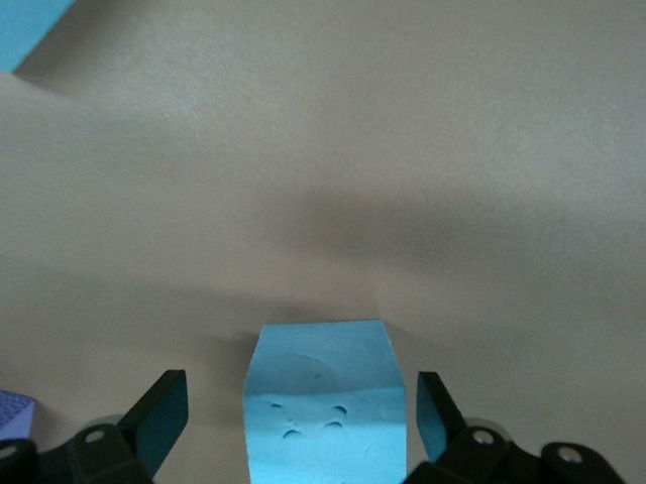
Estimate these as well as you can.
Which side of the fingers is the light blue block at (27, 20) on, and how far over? left 108 millimetres
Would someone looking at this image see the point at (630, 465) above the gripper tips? no
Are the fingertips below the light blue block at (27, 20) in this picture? yes
